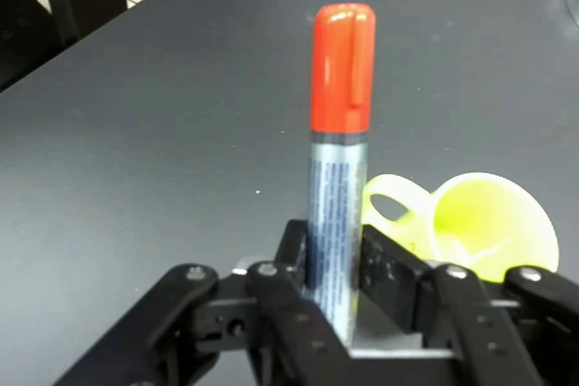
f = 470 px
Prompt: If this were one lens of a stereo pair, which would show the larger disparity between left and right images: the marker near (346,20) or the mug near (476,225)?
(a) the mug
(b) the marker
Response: b

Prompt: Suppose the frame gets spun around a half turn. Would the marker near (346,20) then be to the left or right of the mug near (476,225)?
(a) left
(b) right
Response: b

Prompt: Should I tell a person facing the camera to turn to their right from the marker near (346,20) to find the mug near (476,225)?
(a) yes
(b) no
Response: b

